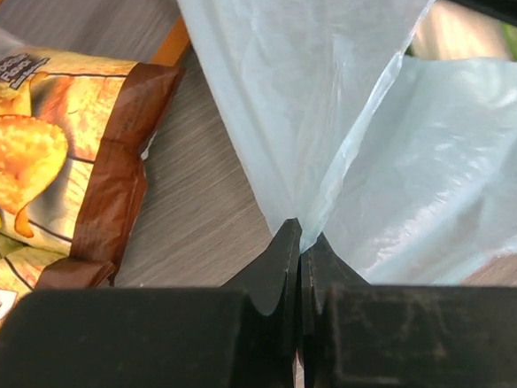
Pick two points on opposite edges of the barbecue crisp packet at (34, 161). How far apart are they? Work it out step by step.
Actual size ≈ 14.1 cm
Opposite edges: (14, 238), (65, 52)
Apparent size = sqrt((65 - 14)^2 + (238 - 52)^2) = 193 px
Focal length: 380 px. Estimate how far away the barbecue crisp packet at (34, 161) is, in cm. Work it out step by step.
Distance from the camera = focal length * actual size / apparent size = 380 * 14.1 / 193 = 27.8 cm
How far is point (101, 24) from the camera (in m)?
0.357
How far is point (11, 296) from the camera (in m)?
0.250
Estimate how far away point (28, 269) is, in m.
0.252
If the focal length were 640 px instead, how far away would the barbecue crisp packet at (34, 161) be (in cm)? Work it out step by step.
Distance from the camera = focal length * actual size / apparent size = 640 * 14.1 / 193 = 46.8 cm
